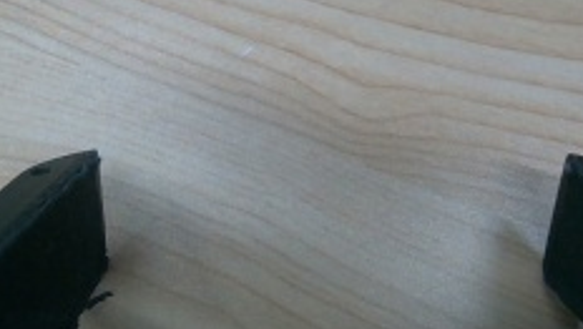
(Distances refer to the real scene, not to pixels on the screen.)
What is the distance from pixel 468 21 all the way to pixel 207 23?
0.062 metres

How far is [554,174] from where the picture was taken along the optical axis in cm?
11.2

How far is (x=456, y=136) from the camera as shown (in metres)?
0.115

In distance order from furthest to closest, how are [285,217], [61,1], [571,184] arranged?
[61,1] > [285,217] > [571,184]

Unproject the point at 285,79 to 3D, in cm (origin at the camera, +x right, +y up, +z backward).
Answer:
(-0.2, 1.9, -12.1)

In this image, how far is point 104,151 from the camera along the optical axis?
111 mm

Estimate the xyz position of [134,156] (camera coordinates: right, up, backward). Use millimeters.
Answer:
(-32, 2, -111)

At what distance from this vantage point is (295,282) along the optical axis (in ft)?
0.329

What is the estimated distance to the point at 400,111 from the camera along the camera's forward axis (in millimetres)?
118

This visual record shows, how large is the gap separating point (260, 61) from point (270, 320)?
0.187ft

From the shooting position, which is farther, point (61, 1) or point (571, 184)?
point (61, 1)

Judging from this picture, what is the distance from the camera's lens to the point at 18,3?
129 mm

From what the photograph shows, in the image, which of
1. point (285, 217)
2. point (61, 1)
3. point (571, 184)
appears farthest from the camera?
point (61, 1)

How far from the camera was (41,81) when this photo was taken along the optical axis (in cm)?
11.8

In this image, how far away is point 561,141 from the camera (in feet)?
0.380

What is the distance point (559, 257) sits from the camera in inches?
3.74

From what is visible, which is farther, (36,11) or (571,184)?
(36,11)

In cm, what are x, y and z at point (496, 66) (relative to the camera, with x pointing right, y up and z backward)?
(4.6, 2.2, -12.4)

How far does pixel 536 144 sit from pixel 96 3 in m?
0.105

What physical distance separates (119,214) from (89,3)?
56 mm

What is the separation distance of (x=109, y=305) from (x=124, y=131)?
3.6 cm

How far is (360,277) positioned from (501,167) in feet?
0.124

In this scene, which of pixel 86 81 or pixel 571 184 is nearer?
pixel 571 184
